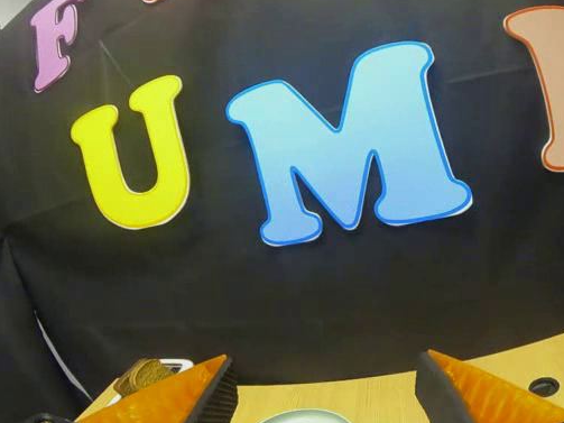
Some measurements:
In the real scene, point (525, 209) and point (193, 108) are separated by 59 centimetres, point to point.
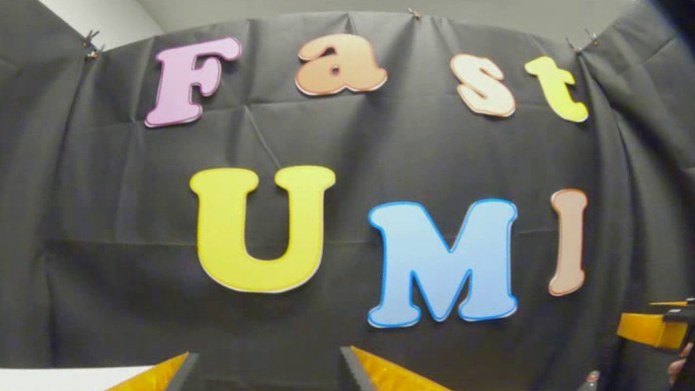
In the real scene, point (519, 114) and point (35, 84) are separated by 147 centimetres, point to point.
